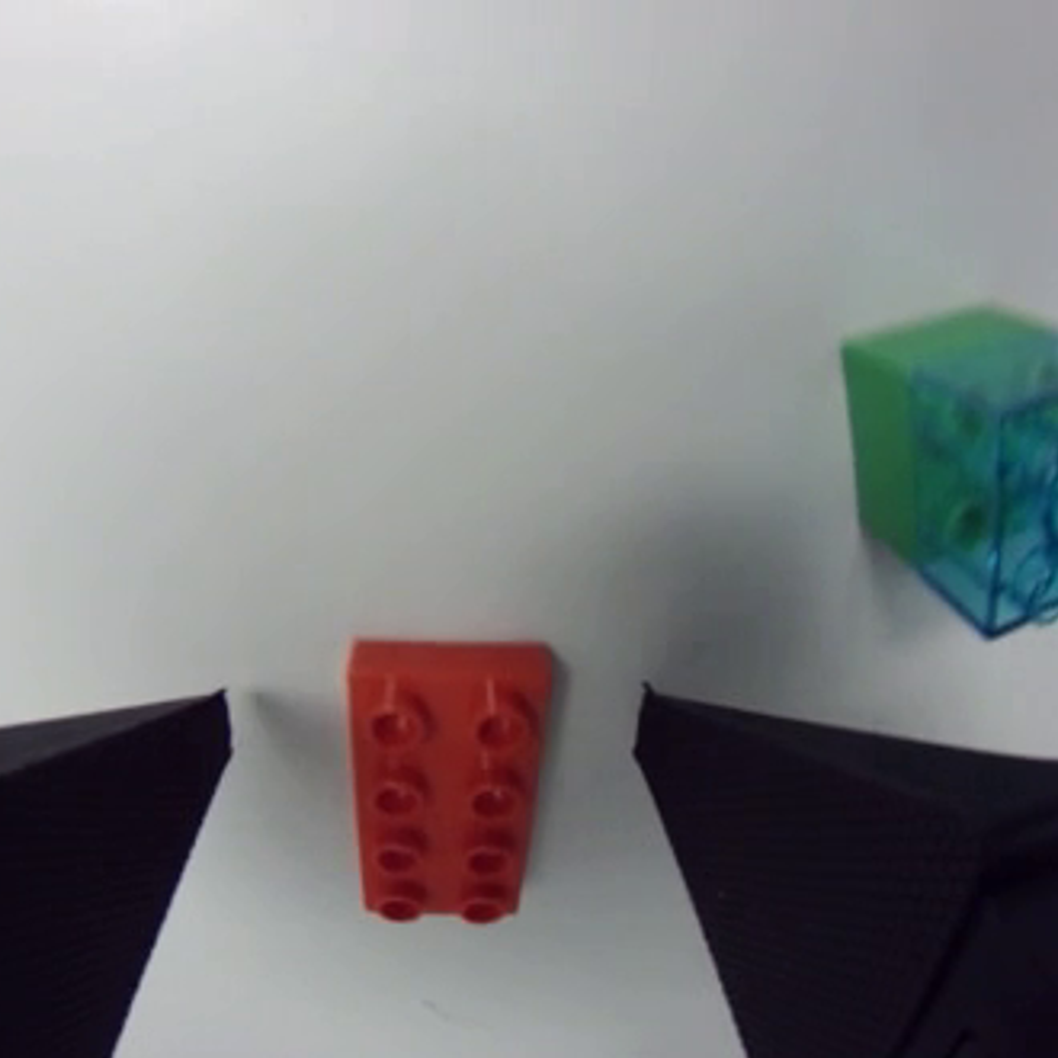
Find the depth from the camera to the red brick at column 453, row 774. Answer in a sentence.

From the lens, the red brick at column 453, row 774 is about 4.5 in away.

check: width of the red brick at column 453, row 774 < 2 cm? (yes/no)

No

